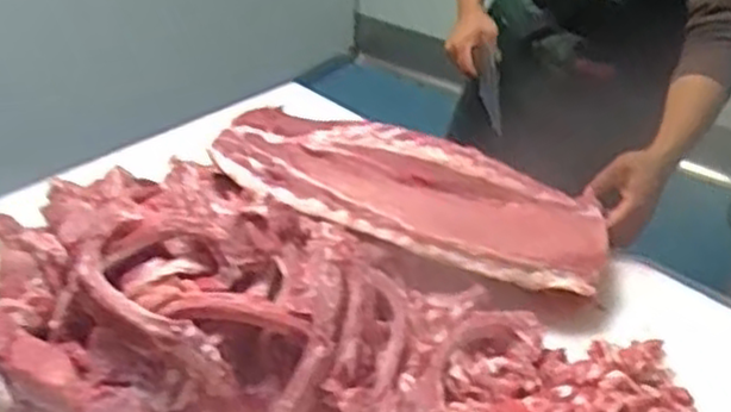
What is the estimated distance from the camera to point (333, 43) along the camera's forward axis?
9.321 ft

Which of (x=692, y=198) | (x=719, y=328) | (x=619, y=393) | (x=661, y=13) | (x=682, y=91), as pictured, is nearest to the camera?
(x=619, y=393)

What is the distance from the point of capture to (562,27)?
1348 millimetres

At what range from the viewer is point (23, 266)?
3.074 ft

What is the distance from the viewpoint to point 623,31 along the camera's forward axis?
52.32 inches

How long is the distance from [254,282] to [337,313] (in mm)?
91

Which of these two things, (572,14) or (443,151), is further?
(572,14)

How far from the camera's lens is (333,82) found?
2705 millimetres

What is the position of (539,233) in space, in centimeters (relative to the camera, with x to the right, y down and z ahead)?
(21.2, 3.4, 106.7)

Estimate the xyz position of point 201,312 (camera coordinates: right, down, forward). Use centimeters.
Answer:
(-15.7, 10.3, 86.4)

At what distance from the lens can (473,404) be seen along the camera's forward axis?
879 millimetres

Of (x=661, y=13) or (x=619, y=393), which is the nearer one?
(x=619, y=393)

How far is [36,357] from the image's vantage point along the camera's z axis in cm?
83.2

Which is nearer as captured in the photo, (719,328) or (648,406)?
(648,406)

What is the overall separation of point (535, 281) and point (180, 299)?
1.299 feet

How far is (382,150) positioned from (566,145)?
1.686ft

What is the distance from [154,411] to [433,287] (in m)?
0.34

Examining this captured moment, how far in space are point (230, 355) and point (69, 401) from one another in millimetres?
151

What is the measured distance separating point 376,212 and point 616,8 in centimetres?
54.8

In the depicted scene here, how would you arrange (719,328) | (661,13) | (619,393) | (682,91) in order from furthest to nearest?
(661,13) > (682,91) > (719,328) > (619,393)

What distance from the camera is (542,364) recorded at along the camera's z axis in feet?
3.10

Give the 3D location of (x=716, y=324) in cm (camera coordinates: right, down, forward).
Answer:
(42.2, 14.3, 104.5)

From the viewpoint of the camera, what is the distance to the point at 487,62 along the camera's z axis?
1312mm
